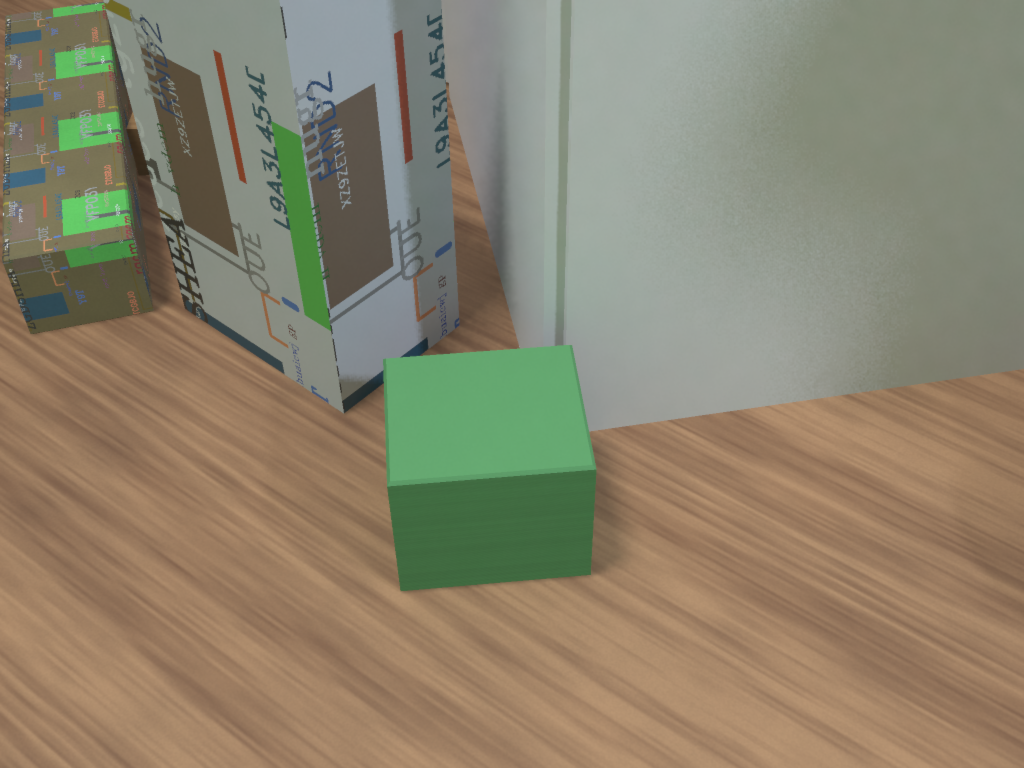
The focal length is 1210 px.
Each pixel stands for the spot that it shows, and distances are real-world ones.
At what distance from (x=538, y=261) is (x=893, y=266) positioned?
0.379 ft

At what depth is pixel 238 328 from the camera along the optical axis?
1.462 feet

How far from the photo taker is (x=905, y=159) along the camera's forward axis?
36.2cm

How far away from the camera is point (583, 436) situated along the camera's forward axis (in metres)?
0.35

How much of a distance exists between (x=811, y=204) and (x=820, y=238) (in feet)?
0.05

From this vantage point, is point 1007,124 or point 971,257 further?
point 971,257

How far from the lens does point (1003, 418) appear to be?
0.42 meters

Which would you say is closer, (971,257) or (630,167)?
(630,167)

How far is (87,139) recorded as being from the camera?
488 millimetres

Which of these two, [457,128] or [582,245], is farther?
[457,128]

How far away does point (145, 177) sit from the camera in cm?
53.3

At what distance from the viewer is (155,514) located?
39.6 centimetres

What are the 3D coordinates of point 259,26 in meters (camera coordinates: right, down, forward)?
(-0.069, -0.097, 0.331)

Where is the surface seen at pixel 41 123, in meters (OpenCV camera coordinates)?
(-0.193, -0.107, 0.497)

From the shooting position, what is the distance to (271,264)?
0.40 meters

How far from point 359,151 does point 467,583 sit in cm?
13.6

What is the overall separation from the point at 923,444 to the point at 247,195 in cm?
24.0

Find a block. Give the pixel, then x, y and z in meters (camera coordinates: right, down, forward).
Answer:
(488,467), at (-0.007, 0.023, 0.341)
